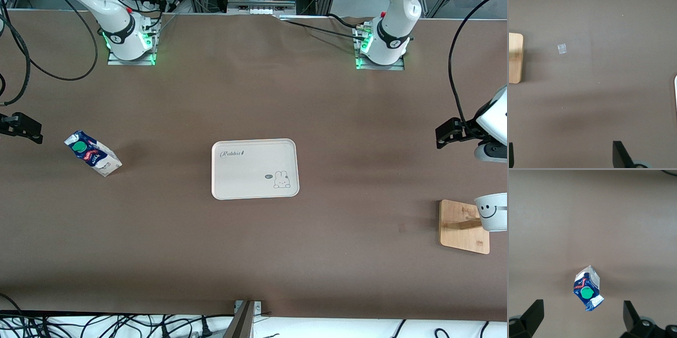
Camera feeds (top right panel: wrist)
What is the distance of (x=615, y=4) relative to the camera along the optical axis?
531mm

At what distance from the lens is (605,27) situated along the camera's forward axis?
1.762 feet

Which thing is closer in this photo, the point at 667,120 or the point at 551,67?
the point at 551,67

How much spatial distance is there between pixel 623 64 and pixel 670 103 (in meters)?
0.20

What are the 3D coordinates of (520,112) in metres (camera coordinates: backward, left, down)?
(-0.548, 0.243, 0.095)

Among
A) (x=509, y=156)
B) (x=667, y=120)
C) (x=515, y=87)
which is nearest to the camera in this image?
(x=509, y=156)

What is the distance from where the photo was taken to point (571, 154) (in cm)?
57.6

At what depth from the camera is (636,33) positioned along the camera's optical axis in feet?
1.79

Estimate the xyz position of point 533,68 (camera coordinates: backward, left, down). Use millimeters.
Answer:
(-535, 196, -51)

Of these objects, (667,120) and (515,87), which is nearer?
(515,87)

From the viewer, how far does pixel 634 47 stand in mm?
551

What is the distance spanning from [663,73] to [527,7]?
48.3cm

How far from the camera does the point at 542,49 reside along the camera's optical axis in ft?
1.74

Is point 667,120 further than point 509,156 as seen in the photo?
Yes

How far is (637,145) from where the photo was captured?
1.929ft

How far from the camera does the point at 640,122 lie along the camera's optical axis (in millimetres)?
579

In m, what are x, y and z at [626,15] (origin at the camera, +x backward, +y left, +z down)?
(-0.537, -0.102, -0.216)

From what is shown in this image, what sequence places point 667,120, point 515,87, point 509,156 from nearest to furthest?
point 509,156 < point 515,87 < point 667,120

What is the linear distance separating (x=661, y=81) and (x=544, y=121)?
405 mm

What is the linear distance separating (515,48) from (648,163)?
1.926ft

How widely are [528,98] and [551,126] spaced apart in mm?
120

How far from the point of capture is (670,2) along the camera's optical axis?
0.54m

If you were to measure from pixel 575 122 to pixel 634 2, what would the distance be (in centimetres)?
42.8
